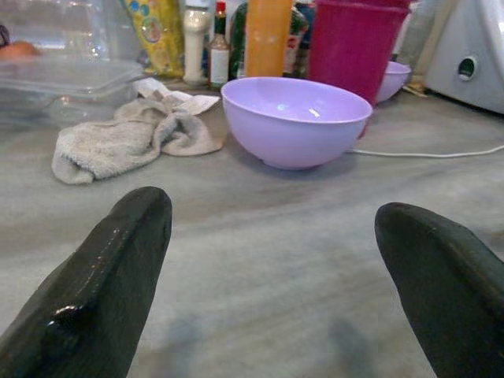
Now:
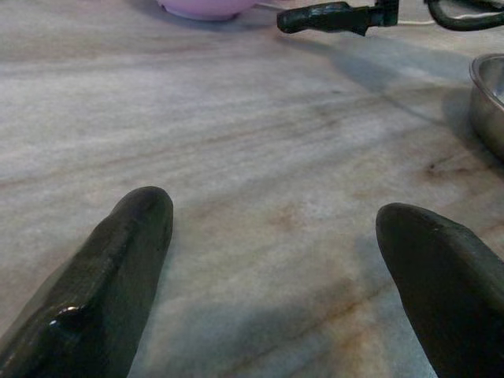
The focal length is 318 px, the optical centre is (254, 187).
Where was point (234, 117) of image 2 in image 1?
[335, 272]
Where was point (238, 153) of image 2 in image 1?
[345, 311]
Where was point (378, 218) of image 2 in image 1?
on the gripper
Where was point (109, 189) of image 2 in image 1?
[253, 347]
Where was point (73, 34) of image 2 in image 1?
[201, 192]
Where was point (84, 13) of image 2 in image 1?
[206, 171]
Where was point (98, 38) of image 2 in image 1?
[219, 195]
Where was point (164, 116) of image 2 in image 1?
[281, 272]
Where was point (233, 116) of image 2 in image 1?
[335, 271]
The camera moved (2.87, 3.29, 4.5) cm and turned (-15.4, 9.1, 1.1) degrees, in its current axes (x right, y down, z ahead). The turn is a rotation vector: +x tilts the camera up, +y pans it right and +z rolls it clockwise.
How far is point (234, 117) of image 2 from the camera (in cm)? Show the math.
Same point in image 1: (335, 272)
Lens distortion: small
With the camera's turn undone = (335, 272) rotated by (15.4, -9.1, -1.1) degrees = (282, 182)
Disparity in y = 182 - 117 = 65 px
Pixels from centre = 182 - 187 = -5 px
Depth = (focal length * move down - pixels from centre * move ahead) / disparity = (318 * 3.29 - (-5) * 4.5) / 65 = (1046.22 - (-22.5)) / 65 = 1068.72 / 65 = 16.4 cm
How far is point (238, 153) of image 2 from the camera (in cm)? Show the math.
Same point in image 1: (345, 311)
Lens distortion: small
With the camera's turn undone = (345, 311) rotated by (15.4, -9.1, -1.1) degrees = (290, 216)
Disparity in y = 216 - 153 = 63 px
Pixels from centre = 216 - 187 = 29 px
Depth = (focal length * move down - pixels from centre * move ahead) / disparity = (318 * 3.29 - 29 * 4.5) / 63 = (1046.22 - 130.5) / 63 = 915.72 / 63 = 14.5 cm
